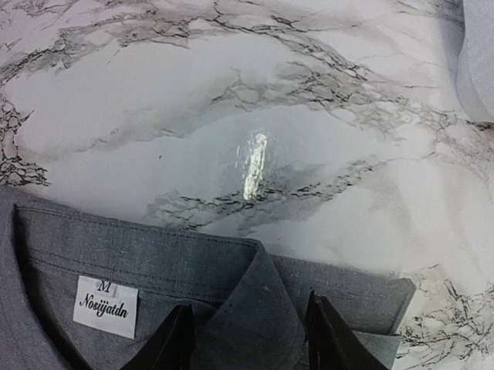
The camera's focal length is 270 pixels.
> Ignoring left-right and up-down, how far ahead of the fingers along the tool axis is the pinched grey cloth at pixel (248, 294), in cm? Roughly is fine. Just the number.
1
